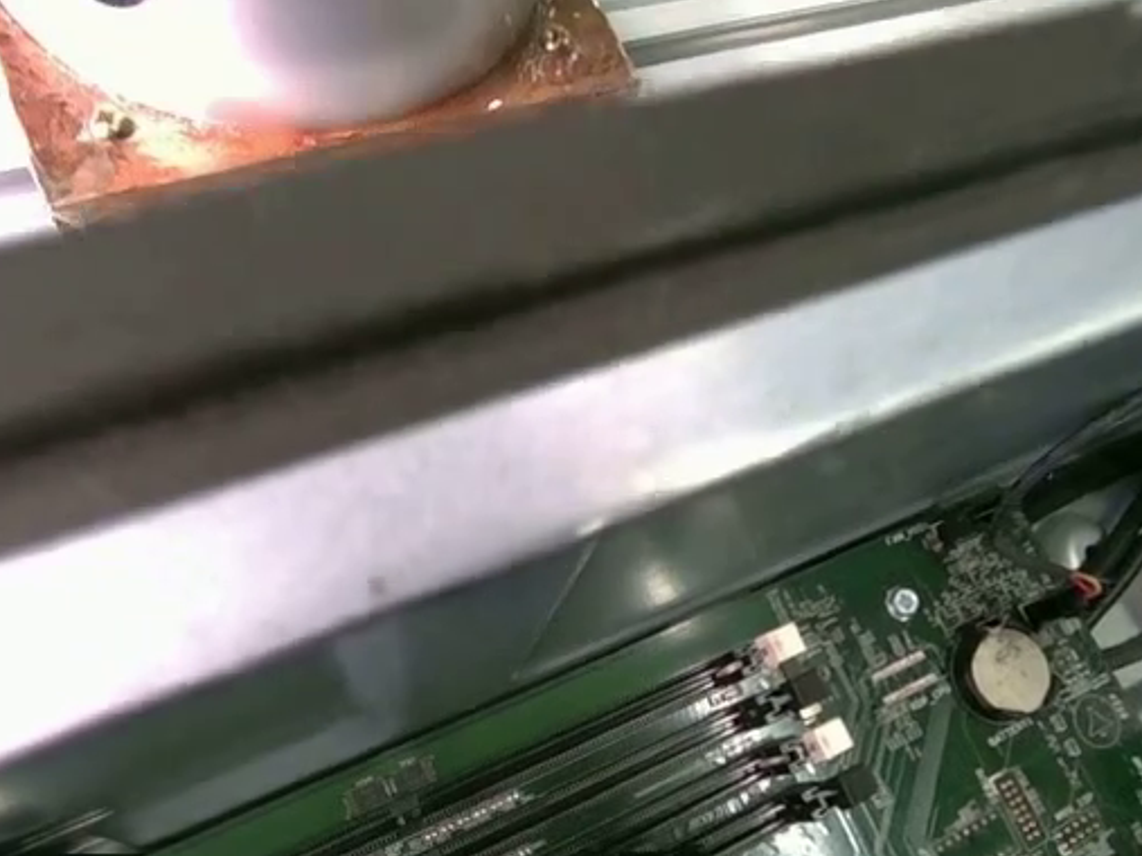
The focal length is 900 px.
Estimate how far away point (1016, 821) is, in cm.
19.6
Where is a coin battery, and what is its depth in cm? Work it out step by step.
Location: (998, 663)
Endpoints: (1006, 627), (1006, 719)
Span in the image = 719 - 627 = 92 px
Real span ≈ 2.1 cm
Distance from the camera = focal length · real span / span in the image = 900 · 2.1 / 92 = 20.5 cm
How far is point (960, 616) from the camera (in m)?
0.21
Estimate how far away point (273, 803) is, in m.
0.16
